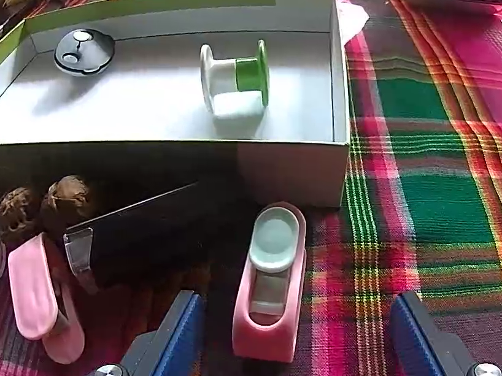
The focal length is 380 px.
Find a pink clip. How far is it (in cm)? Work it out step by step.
Location: (270, 291)
Opposite edges: (260, 359), (281, 202)
Apparent span = sqrt((281 - 260)^2 + (359 - 202)^2) = 158 px
Real span ≈ 4.9 cm
Depth = focal length * real span / apparent span = 380 * 4.9 / 158 = 11.8 cm
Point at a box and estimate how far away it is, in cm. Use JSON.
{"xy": [21, 122], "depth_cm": 18.9}
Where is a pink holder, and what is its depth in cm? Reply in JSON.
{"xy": [45, 313], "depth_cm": 9.7}
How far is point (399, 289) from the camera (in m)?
0.130
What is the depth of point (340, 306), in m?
0.127
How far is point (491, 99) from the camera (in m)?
0.202
